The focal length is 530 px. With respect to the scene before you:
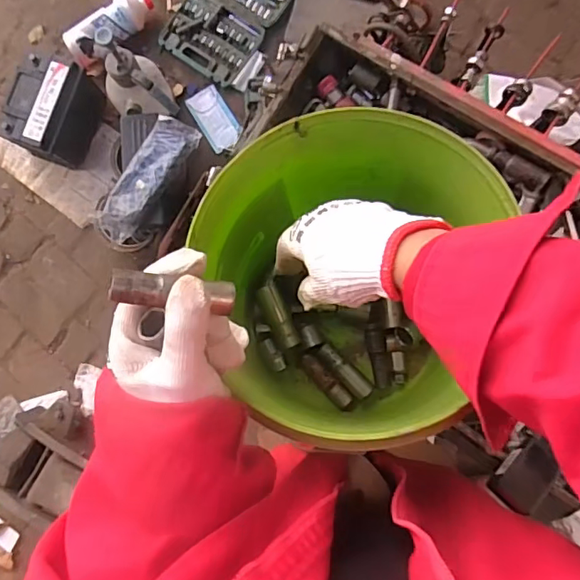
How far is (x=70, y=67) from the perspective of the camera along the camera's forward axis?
4.086 ft

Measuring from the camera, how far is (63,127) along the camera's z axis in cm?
127.4

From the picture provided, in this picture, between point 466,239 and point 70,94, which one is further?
point 70,94

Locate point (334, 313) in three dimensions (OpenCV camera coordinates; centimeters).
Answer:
(5.1, 2.8, 62.5)

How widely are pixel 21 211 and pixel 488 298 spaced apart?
140.4 cm

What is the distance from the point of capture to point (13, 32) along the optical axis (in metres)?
1.398

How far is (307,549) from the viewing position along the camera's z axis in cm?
34.1

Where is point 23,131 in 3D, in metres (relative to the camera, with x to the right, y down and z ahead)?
(-0.641, -0.381, 1.221)

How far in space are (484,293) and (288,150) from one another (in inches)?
8.94

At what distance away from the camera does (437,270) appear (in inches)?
11.81

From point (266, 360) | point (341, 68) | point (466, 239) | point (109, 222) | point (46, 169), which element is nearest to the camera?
point (466, 239)

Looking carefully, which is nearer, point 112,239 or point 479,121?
point 479,121

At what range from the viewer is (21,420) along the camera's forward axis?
1242 millimetres

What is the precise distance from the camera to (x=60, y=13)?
139.5 cm

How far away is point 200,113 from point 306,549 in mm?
1241

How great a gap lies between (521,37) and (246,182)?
1174 millimetres

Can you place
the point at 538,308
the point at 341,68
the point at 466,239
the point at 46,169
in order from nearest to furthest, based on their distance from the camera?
the point at 538,308 < the point at 466,239 < the point at 341,68 < the point at 46,169

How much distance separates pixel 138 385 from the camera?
1.055ft

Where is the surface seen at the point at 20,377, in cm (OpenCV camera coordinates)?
(-71.9, 23.3, 135.5)

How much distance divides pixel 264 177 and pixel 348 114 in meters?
0.091

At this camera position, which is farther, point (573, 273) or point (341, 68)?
point (341, 68)

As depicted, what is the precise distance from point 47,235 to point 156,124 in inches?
18.56

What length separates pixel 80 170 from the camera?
139.0 centimetres
